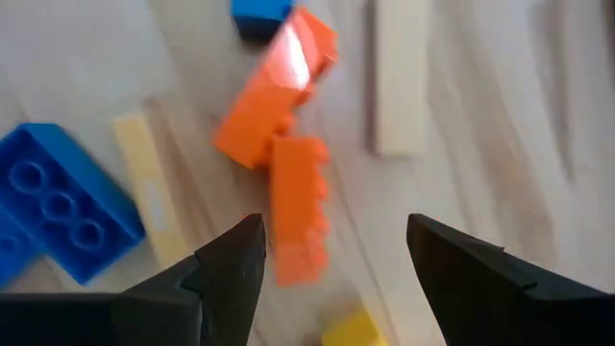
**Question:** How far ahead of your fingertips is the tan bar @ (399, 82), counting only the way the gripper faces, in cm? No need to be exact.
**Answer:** Approximately 6 cm.

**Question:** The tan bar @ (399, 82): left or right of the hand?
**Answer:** Right, judging by the image.

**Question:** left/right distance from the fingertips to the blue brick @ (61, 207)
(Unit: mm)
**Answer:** That's 119 mm left.

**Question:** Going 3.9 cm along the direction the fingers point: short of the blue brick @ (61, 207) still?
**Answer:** no

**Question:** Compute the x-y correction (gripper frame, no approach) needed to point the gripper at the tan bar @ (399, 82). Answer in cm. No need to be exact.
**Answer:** It's 3 cm right and 4 cm up.

